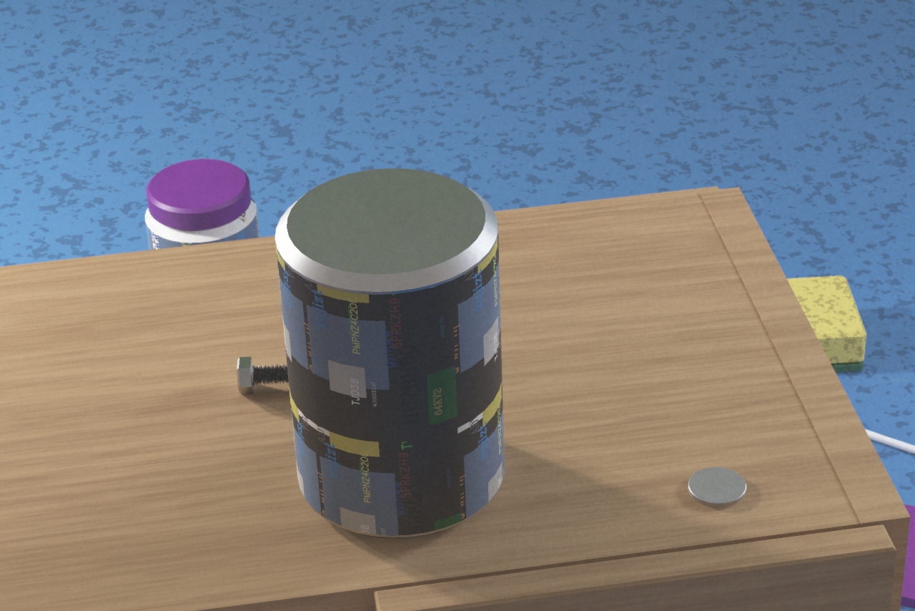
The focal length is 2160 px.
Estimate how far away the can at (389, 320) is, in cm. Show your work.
Real span ≈ 12.7 cm
Edges: (384, 169), (398, 538)
Apparent span = √((398 - 384)² + (538 - 169)²) = 369 px
Distance = focal length · real span / apparent span = 2160 · 12.7 / 369 = 74.3 cm
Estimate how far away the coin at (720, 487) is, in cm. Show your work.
Real span ≈ 2.0 cm
Edges: (688, 487), (745, 487)
Apparent span = 745 - 688 = 57 px
Distance = focal length · real span / apparent span = 2160 · 2.0 / 57 = 75.8 cm
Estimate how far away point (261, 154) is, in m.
1.507
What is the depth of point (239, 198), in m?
1.244
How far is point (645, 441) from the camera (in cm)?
79.0
